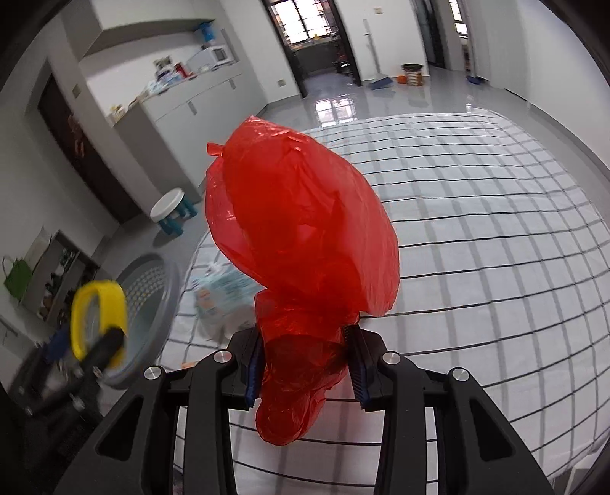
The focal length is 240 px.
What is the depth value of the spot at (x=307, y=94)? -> 266.5 cm.
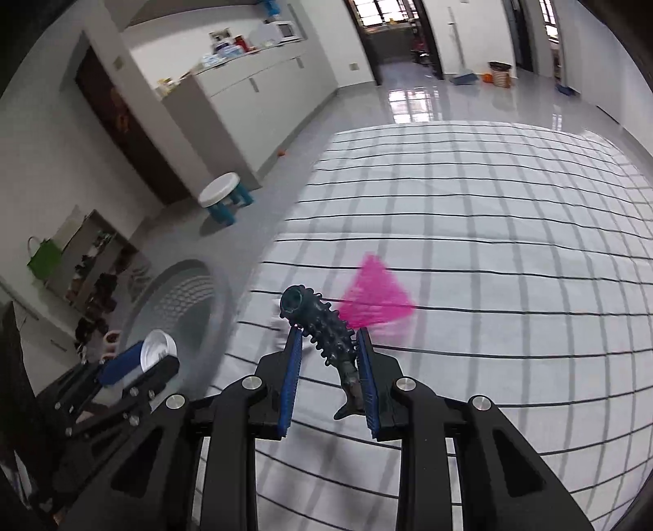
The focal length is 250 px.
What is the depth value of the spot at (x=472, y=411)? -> 6.1 cm.
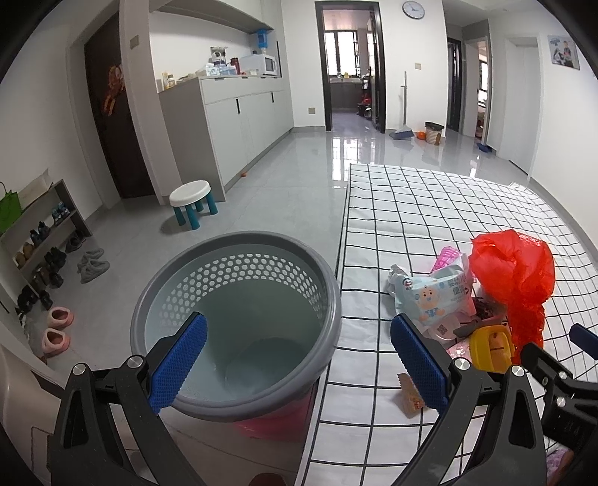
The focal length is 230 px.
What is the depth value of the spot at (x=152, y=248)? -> 115.1 cm.
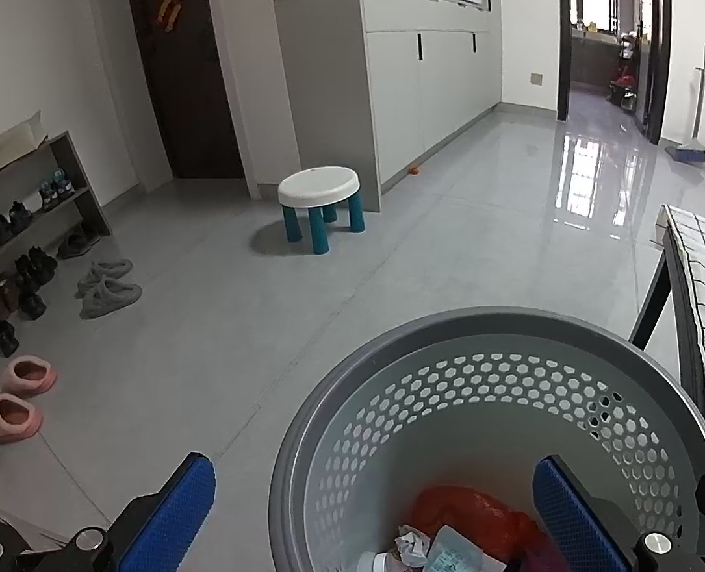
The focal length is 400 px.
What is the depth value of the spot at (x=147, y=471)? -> 70.0 cm.
